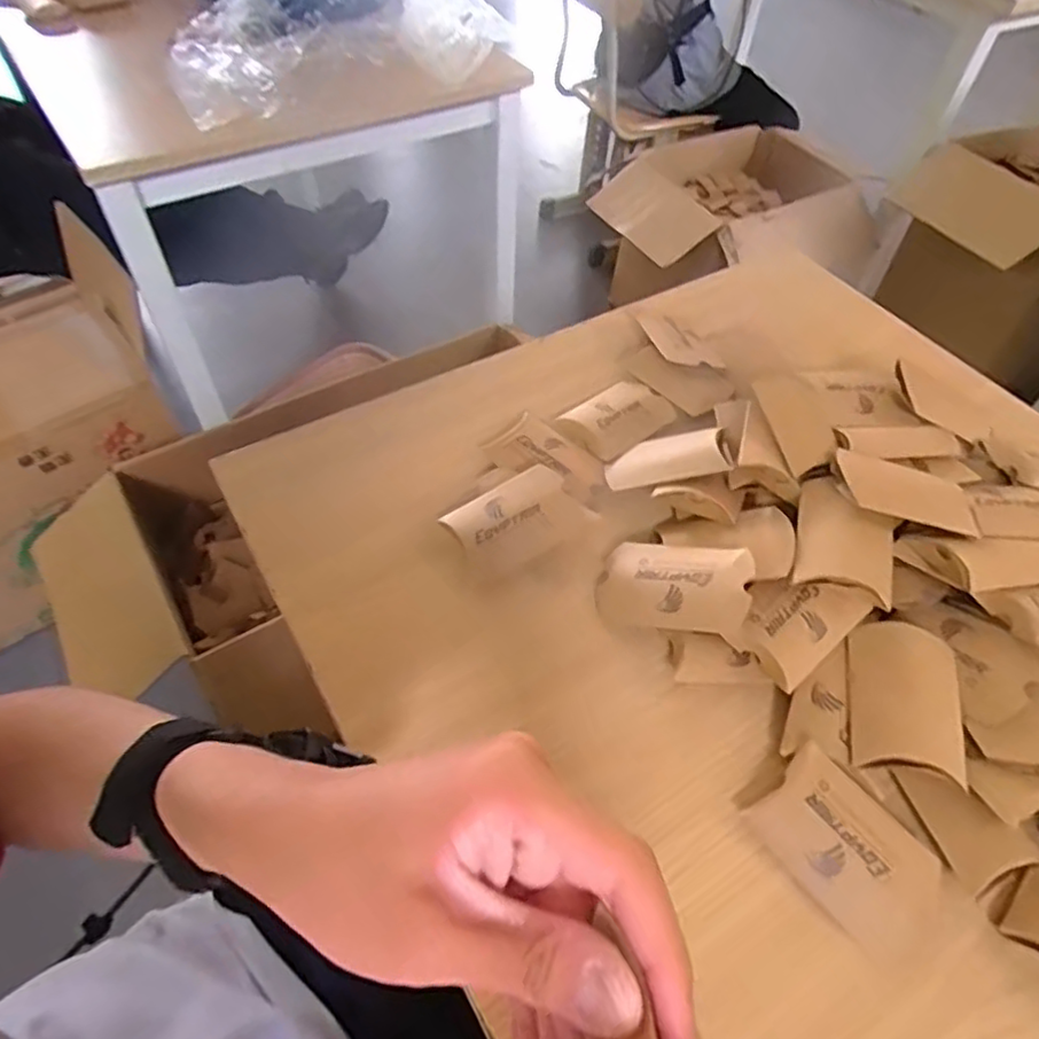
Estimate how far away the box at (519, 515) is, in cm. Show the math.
Opposite edges: (469, 566), (582, 503)
True size ≈ 8.6 cm
Size in pixels = sqrt((582 - 469)^2 + (566 - 503)^2) = 129 px
Focal length ≈ 680 px
Distance = focal length * true size / size in pixels = 680 * 8.6 / 129 = 45.3 cm
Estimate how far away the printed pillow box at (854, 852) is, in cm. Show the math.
Opposite edges: (776, 789), (930, 932)
True size ≈ 10.6 cm
Size in pixels = sqrt((930 - 776)^2 + (932 - 789)^2) = 210 px
Distance = focal length * true size / size in pixels = 680 * 10.6 / 210 = 34.3 cm
